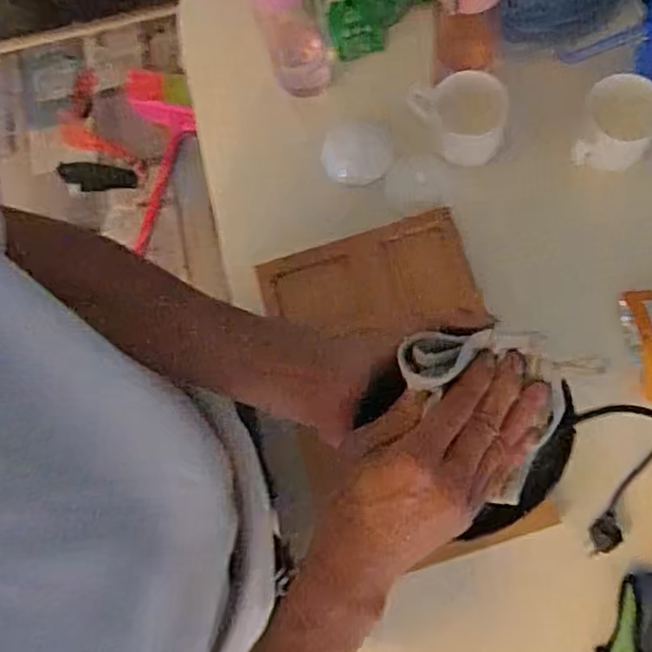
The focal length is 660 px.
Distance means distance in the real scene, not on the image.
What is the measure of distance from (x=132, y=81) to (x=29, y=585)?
171.0cm

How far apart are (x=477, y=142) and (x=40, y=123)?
1.439 metres

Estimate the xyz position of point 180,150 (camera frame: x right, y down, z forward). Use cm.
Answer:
(-37.0, -45.7, 172.7)

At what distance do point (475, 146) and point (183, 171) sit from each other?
3.747 feet

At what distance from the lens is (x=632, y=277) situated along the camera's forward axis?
752mm

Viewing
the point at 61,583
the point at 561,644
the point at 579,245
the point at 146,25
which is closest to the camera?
the point at 61,583

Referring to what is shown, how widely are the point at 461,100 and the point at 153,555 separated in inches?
22.83

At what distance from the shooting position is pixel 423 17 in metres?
0.810

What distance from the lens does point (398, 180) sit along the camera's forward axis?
787 mm

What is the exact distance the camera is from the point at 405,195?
79.0 centimetres

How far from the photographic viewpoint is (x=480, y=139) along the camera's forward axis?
29.07 inches

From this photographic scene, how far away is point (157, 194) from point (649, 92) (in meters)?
1.341

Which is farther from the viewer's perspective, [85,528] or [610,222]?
[610,222]

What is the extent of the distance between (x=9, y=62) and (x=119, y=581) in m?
1.948

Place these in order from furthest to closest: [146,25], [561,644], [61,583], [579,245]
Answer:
[146,25], [579,245], [561,644], [61,583]

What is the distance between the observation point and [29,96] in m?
1.842

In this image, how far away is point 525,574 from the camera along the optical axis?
0.706 m

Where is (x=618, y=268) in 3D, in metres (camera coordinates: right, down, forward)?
(0.350, -0.068, 0.752)

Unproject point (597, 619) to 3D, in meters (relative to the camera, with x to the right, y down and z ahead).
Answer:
(0.279, 0.299, 0.665)

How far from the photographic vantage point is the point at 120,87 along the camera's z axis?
1.778m

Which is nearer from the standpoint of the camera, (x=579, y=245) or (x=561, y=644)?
(x=561, y=644)

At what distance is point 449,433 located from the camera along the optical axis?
396 millimetres

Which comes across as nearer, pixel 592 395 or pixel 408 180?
pixel 592 395
